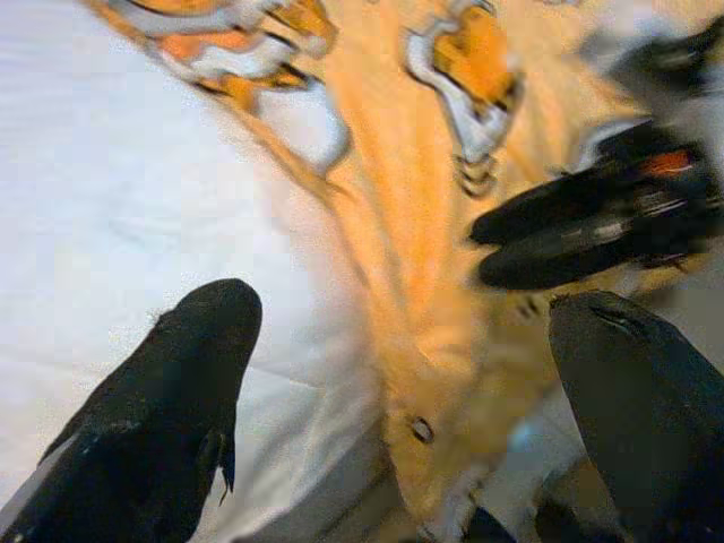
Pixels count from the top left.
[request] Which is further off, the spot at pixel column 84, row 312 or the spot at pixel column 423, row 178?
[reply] It would be the spot at pixel column 423, row 178.
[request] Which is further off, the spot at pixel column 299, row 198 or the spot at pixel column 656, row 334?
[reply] It would be the spot at pixel column 299, row 198.
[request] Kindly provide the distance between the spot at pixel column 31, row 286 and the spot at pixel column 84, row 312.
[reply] My estimate is 45 millimeters.
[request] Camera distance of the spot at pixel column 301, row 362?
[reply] The depth is 317 millimeters.
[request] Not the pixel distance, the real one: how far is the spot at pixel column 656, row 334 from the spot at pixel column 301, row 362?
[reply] Looks like 265 millimeters.
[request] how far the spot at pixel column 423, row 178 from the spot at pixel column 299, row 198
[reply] My estimate is 98 millimeters.
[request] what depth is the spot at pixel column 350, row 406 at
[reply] 339 millimeters from the camera.
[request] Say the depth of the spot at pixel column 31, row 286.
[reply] 302 millimeters from the camera.
